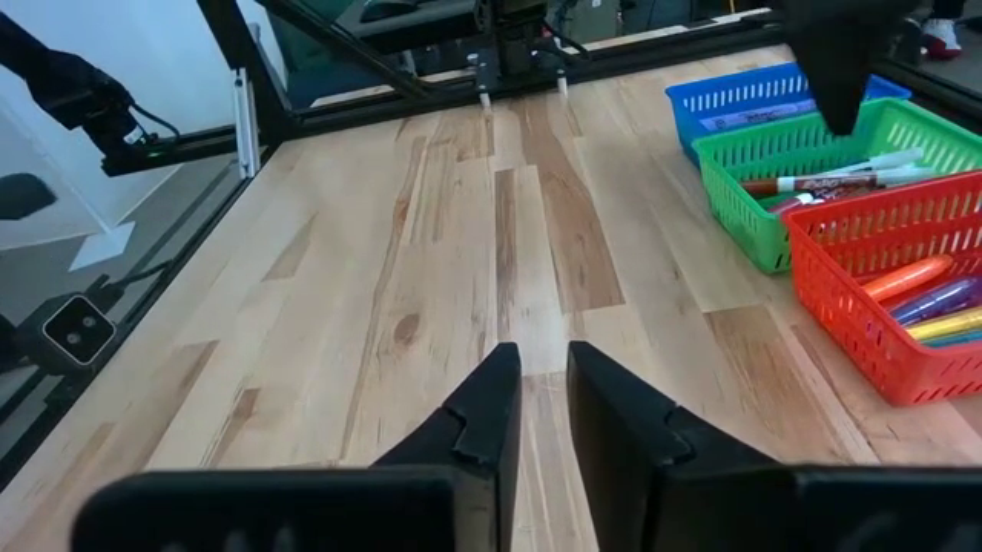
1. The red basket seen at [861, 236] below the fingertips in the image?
no
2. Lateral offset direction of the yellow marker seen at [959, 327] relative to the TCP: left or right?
right
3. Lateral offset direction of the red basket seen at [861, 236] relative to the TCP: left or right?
right
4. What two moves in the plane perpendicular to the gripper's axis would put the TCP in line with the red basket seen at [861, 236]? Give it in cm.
20.4 cm to the right; 2.5 cm down
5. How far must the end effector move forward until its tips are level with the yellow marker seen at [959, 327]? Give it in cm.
13.9 cm
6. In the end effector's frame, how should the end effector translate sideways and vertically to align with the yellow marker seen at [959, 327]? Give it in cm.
23.0 cm to the right; 5.9 cm down
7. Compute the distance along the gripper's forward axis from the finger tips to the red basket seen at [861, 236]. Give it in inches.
7.5 in
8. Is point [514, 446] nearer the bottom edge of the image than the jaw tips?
yes
